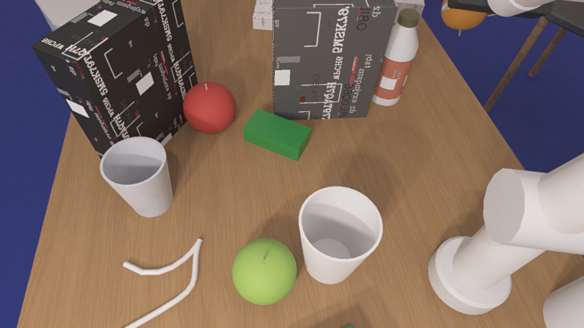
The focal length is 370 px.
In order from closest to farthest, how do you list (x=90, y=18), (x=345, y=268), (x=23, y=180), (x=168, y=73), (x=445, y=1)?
(x=345, y=268), (x=90, y=18), (x=168, y=73), (x=445, y=1), (x=23, y=180)

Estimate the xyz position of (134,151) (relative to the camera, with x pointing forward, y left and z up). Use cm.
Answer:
(47.5, 20.3, 1.6)

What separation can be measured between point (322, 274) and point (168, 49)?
0.355 metres

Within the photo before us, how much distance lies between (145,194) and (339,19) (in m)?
0.329

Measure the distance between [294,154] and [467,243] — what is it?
0.263 m

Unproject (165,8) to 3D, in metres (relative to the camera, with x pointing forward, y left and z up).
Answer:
(0.461, 0.159, 0.196)

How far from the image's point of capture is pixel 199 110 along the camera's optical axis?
53.8 cm

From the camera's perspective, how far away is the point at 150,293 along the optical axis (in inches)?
17.31

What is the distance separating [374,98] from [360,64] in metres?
0.125

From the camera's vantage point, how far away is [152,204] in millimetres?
471

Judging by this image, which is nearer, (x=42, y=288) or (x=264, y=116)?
(x=42, y=288)

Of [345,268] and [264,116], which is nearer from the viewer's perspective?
[345,268]

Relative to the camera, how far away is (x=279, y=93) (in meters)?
0.567

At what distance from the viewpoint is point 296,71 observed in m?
0.536

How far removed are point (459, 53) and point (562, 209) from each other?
174.0 centimetres

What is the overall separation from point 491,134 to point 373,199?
0.255 meters

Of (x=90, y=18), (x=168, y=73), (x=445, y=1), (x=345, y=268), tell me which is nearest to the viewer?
(x=345, y=268)

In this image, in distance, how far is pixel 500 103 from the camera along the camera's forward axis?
1592mm

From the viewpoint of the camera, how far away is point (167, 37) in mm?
485

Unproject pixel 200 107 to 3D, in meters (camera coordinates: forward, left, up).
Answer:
(0.537, 0.134, 0.083)

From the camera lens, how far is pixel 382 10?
46.9 cm

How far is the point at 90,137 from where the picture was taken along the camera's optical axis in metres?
0.499
